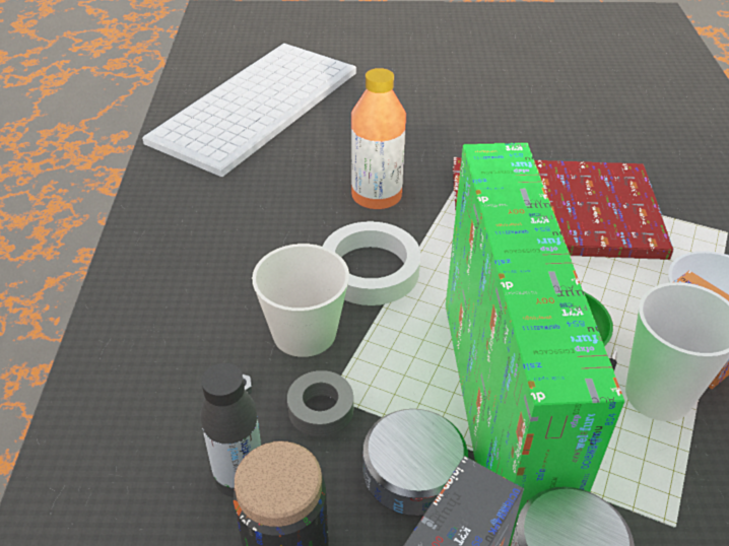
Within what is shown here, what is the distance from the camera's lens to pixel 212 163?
0.955m

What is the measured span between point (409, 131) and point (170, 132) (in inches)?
12.22

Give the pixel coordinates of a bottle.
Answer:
(378, 143)

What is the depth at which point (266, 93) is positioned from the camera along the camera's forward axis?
3.509 feet

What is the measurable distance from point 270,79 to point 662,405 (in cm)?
68.9

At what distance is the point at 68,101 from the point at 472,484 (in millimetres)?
2421

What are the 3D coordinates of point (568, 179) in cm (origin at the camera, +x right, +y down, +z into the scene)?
(24.2, -11.2, 93.5)

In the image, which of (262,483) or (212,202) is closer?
(262,483)

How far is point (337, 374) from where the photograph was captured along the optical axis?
711 millimetres

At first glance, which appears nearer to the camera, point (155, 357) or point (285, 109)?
point (155, 357)

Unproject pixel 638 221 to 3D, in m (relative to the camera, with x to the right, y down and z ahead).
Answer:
(0.305, -0.057, 0.879)

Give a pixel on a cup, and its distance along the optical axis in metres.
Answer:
[300,288], 0.777 metres

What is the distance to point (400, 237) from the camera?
0.841m

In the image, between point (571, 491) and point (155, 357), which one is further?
point (155, 357)

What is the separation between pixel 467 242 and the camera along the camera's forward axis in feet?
2.178

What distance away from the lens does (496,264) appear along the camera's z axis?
0.558 meters

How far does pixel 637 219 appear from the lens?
881 mm

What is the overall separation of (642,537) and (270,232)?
488 millimetres

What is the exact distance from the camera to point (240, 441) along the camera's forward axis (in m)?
0.593
